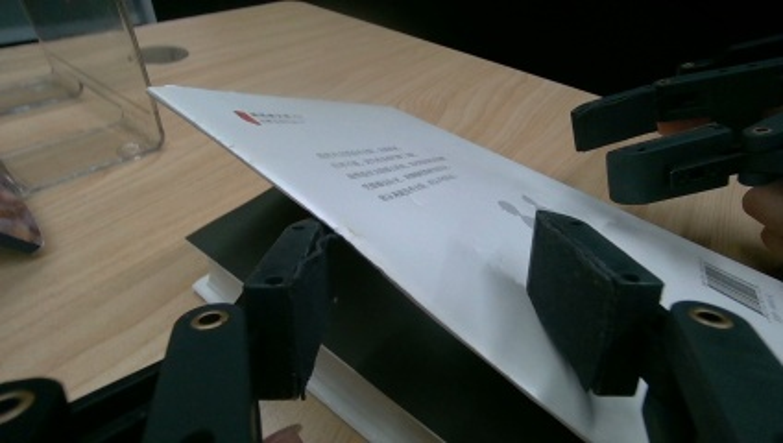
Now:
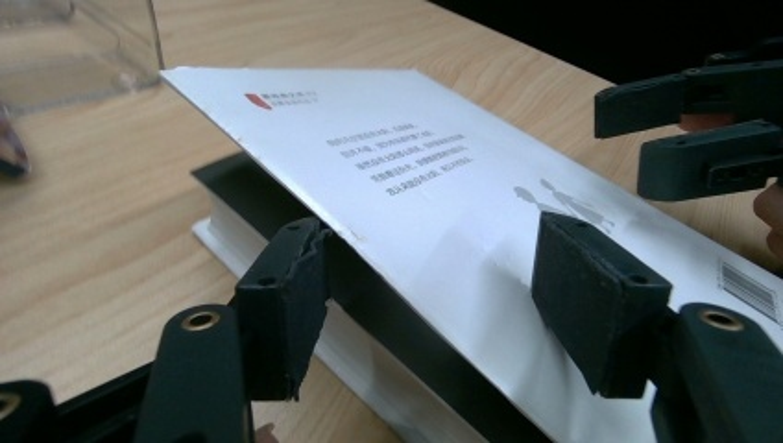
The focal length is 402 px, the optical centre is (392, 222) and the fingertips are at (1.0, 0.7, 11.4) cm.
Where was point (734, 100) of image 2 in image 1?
[706, 105]
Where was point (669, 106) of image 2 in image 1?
[643, 116]
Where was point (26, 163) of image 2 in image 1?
[39, 238]
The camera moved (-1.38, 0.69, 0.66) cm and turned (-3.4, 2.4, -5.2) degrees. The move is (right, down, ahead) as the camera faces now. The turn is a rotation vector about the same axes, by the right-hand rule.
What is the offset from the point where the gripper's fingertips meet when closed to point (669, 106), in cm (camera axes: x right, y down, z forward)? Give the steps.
Same point in image 1: (643, 116)
Lens distortion: small
With the camera's turn undone = (643, 116) rotated by (3.4, -2.4, 5.2) degrees = (633, 116)
Parallax in x = 633 - 669 = -36 px
Pixels from centre = 633 - 392 = 241 px
Depth = (focal length * move right - pixels from centre * move ahead) / parallax = (402 * (-1.38) - 241 * 0.66) / (-36) = (-554.76 - 159.06) / (-36) = -713.82 / (-36) = 19.8 cm
Right of the camera ≈ 13.8 cm
Down from the camera ≈ -5.8 cm
Offset = (right, down, depth) - fingertips = (13.8, -5.8, 19.8) - (1.0, 0.7, 11.4) = (12.8, -6.5, 8.4) cm
Is that point where the fingertips would close? no
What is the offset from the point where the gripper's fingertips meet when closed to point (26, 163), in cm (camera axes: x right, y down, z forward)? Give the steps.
Same point in image 1: (39, 238)
Lens distortion: small
With the camera's turn undone = (39, 238) rotated by (3.4, -2.4, 5.2) degrees = (8, 180)
Parallax in x = 8 - 26 = -18 px
Pixels from centre = 8 - 392 = -384 px
Depth = (focal length * move right - pixels from centre * move ahead) / parallax = (402 * (-1.38) - (-384) * 0.66) / (-18) = (-554.76 - (-253.44)) / (-18) = -301.32 / (-18) = 16.7 cm
Right of the camera ≈ -15.4 cm
Down from the camera ≈ -2.5 cm
Offset = (right, down, depth) - fingertips = (-15.4, -2.5, 16.7) - (1.0, 0.7, 11.4) = (-16.4, -3.2, 5.3) cm
Is that point where the fingertips would close? no
